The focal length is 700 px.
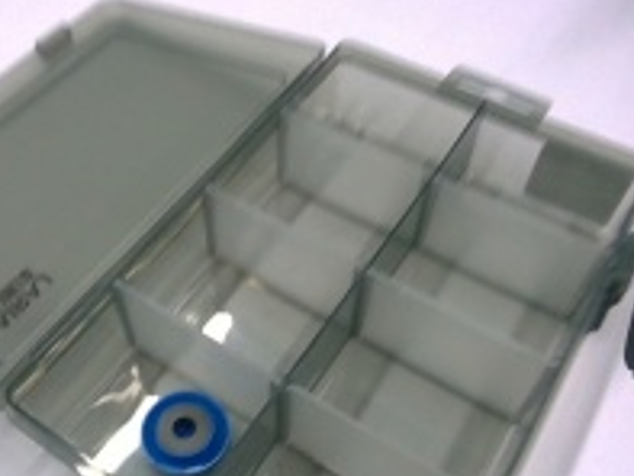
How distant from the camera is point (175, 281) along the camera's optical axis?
266mm

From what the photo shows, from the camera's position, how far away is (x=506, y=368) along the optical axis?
0.22 meters

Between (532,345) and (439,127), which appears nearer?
(532,345)

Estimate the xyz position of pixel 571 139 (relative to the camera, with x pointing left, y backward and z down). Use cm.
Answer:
(-9.5, -27.3, -3.7)

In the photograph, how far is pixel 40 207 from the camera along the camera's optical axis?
28.1 centimetres

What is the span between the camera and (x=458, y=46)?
0.37 meters

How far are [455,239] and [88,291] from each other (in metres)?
0.13

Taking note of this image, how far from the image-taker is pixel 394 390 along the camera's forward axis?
244 mm

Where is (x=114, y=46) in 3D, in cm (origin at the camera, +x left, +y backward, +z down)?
(10.3, -34.9, -9.7)

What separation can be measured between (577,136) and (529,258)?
0.179 feet

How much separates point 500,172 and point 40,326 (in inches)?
7.52

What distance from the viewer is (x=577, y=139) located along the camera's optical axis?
273mm

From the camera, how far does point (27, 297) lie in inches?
9.48

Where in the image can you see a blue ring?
(188,435)

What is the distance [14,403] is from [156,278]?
0.276 ft

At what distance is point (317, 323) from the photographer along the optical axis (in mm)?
259

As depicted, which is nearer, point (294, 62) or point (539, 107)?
point (539, 107)

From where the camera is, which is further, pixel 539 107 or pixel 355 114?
pixel 355 114
